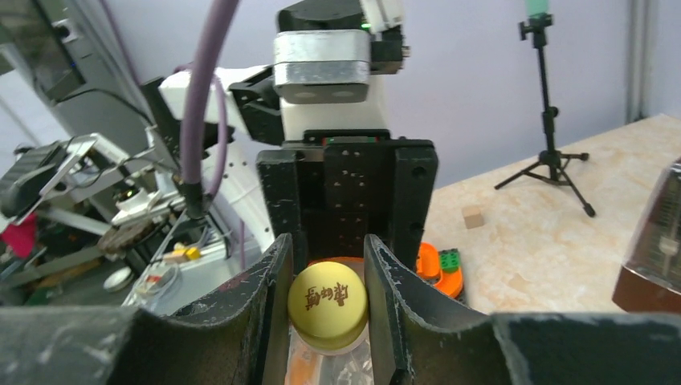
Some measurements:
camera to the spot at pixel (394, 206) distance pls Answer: 188 millimetres.
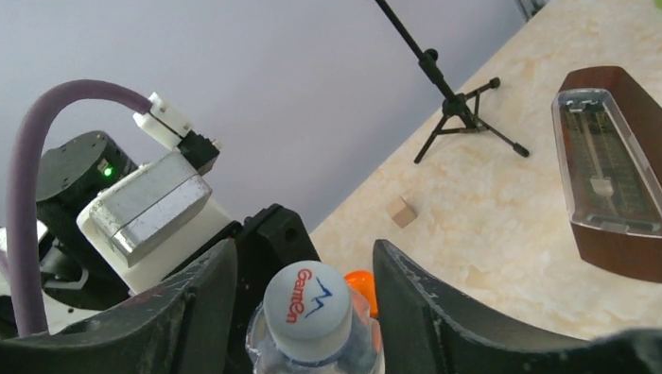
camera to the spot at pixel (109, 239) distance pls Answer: 149 millimetres.
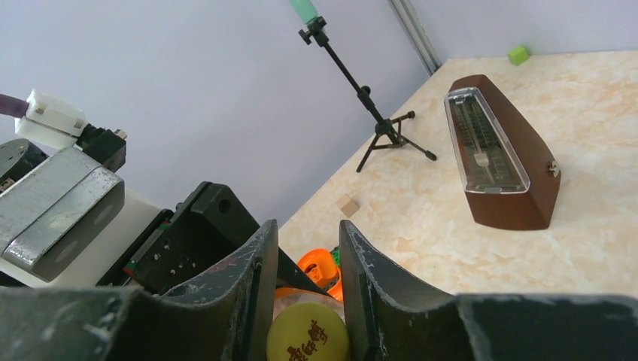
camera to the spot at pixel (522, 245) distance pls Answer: 402 millimetres.
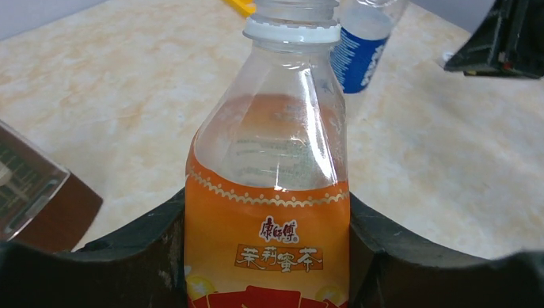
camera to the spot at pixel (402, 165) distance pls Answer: 423 millimetres.
